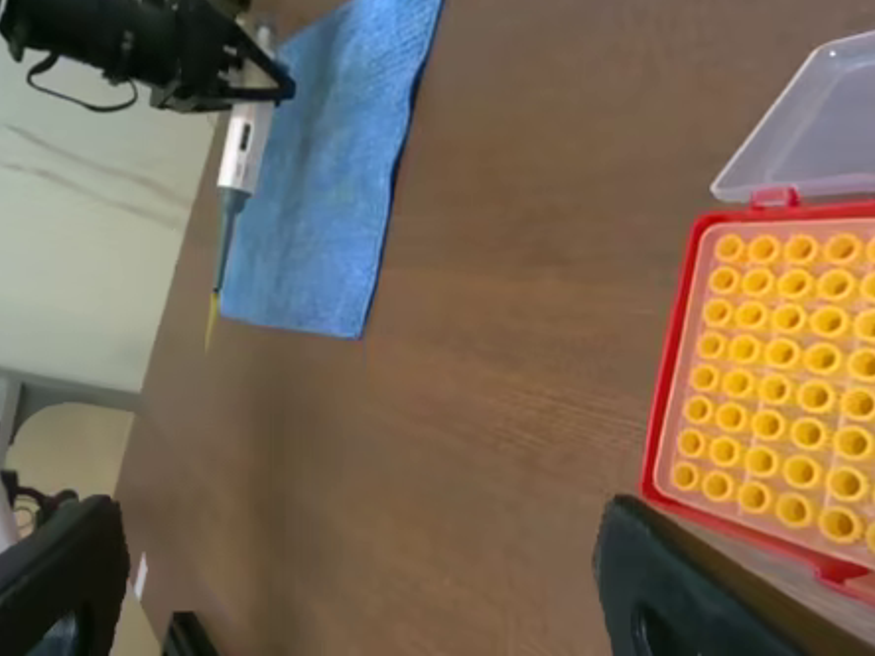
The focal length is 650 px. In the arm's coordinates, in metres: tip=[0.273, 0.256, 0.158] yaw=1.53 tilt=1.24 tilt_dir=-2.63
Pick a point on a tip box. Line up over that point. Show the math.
Tip box: pixel (836, 400)
Spot straight below the gripper: (751, 551)
Error right in the picture ≈ 0.028 m
Error up in the picture ≈ 0.031 m
Picture right, in the arm's axes = (cos(yaw), sin(yaw)) = (cos(1.53), sin(1.53)) = (0.041, 0.999)
Picture up, in the arm's axes = (-sin(yaw), cos(yaw)) = (-0.999, 0.041)
Move = error right × picture right + error up × picture up = 0.028 × (0.041, 0.999) + 0.031 × (-0.999, 0.041) = (-0.030, 0.029) m
Target = tip + move = (0.273, 0.256) + (-0.030, 0.029) = (0.243, 0.285) m
Distance to move = √((-0.030)² + 0.029²) = 0.042 m
Lined up to begin with (within 0.02 m)? 0.042 ≥ 0.02, so no
